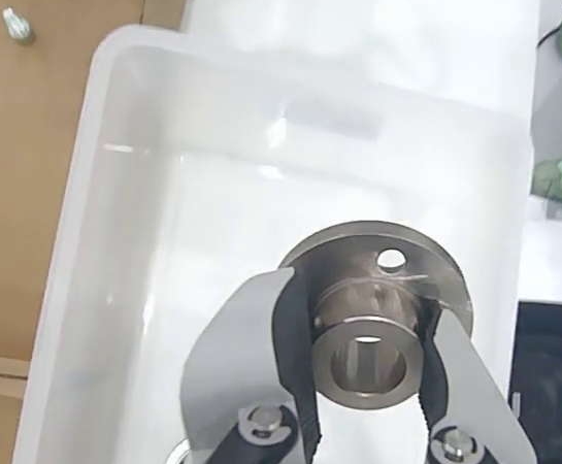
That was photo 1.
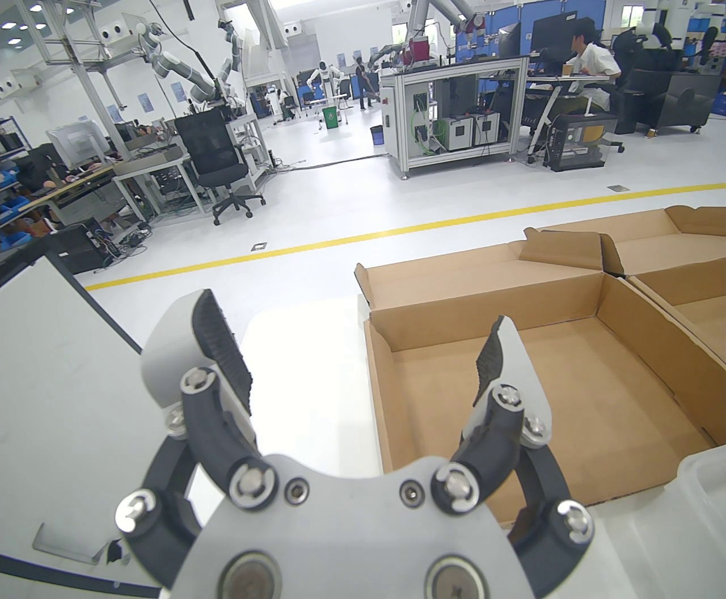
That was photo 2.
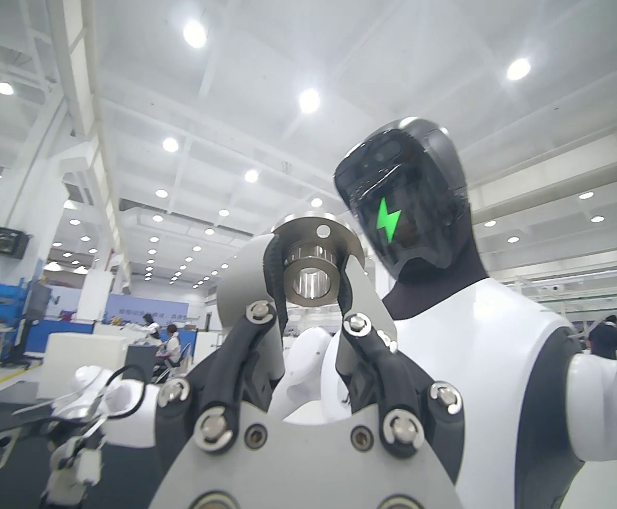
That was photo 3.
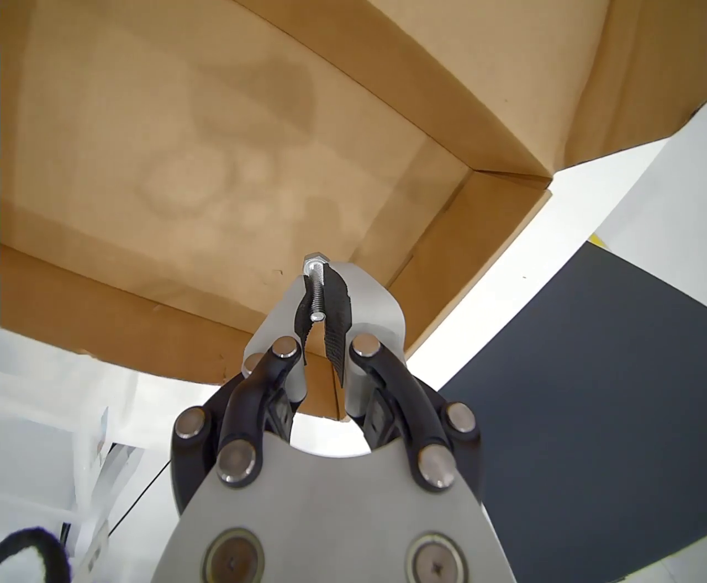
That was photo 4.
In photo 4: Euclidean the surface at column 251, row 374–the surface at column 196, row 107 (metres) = 0.154
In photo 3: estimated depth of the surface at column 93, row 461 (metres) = 0.250
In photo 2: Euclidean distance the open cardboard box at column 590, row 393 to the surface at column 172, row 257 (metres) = 2.958
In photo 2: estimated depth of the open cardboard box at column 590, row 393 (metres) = 0.281
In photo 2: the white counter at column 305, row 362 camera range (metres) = 0.394
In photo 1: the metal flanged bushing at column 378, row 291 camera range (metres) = 0.119
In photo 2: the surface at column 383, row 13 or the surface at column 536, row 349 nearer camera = surface at column 536, row 349
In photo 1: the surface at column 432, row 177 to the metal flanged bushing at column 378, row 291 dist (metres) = 0.216
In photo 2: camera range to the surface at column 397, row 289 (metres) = 0.439
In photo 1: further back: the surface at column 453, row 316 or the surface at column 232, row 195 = surface at column 232, row 195
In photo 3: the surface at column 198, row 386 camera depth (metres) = 0.076
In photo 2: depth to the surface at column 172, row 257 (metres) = 2.455
